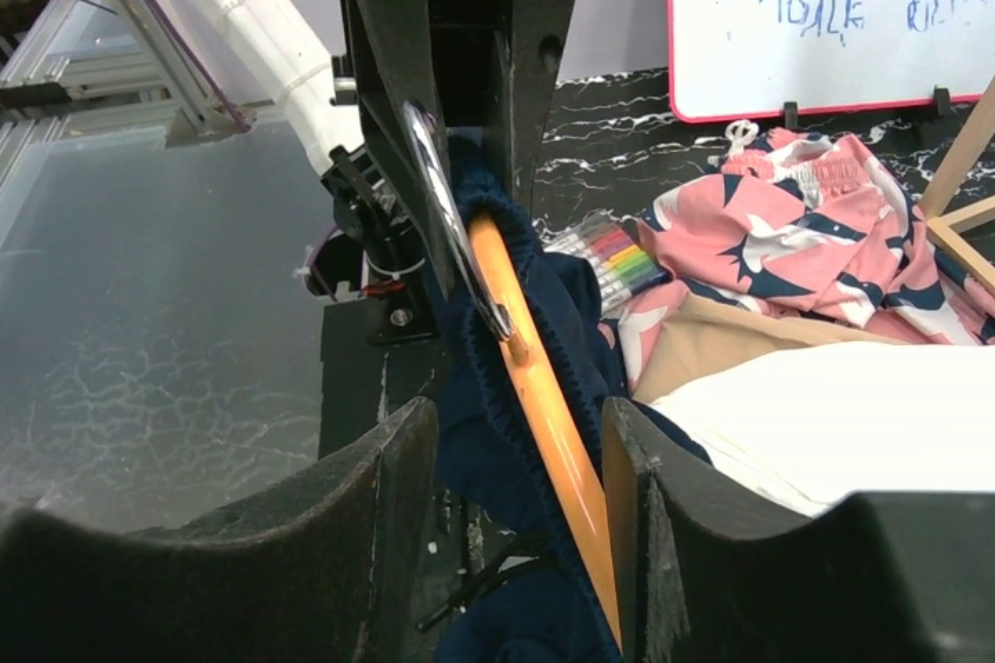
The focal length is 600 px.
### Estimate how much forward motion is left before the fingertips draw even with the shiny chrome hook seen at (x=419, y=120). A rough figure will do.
Roughly 3in ahead of the tips.

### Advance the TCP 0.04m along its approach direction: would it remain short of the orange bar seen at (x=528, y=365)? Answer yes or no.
No

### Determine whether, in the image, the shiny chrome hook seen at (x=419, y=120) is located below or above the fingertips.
In the image, the shiny chrome hook seen at (x=419, y=120) is above the fingertips.

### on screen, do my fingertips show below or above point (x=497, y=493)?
The fingertips appear above point (x=497, y=493) in the photo.

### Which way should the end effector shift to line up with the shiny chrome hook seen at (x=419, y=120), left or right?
My answer: left.

